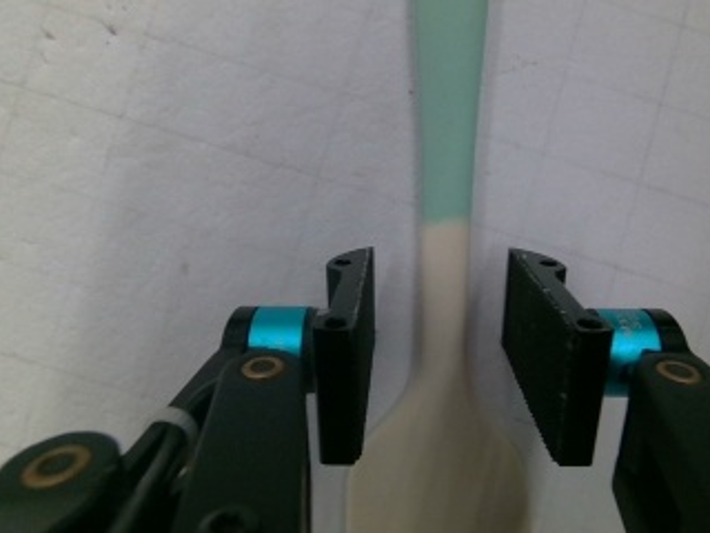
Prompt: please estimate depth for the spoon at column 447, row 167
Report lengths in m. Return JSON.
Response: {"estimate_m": 0.110}

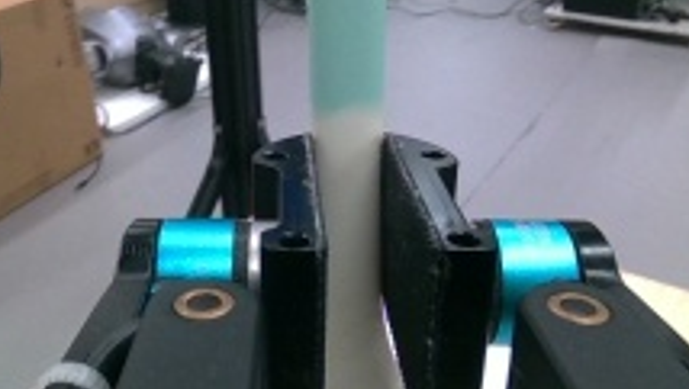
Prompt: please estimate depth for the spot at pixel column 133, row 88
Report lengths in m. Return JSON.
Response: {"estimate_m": 2.428}

